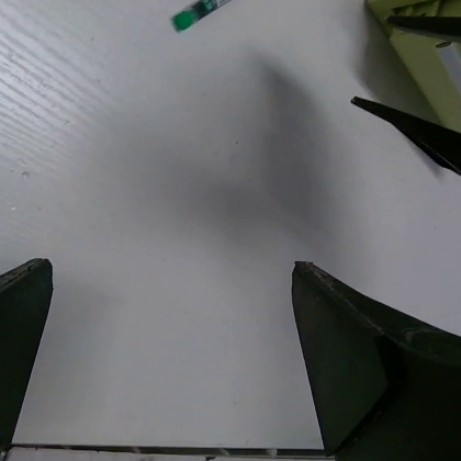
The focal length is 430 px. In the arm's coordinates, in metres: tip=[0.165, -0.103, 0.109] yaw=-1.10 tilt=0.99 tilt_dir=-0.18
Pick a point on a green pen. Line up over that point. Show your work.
Green pen: at (191, 14)
Where the gripper would land: (46, 232)
Offset right in the image ≈ 0.089 m
Offset up in the image ≈ 0.121 m
Image right, in the arm's axes = (cos(yaw), sin(yaw)) = (cos(-1.10), sin(-1.10)) = (0.454, -0.891)
Image up, in the arm's axes = (-sin(yaw), cos(yaw)) = (0.891, 0.454)
Move = offset right · image right + offset up · image up = 0.089 · (0.454, -0.891) + 0.121 · (0.891, 0.454) = (0.148, -0.024) m
New position = tip + move = (0.165, -0.103) + (0.148, -0.024) = (0.313, -0.127) m
Length of the move = √(0.148² + (-0.024)²) = 0.150 m
Lined up to begin with (within 0.02 m)? 0.150 ≥ 0.02, so no
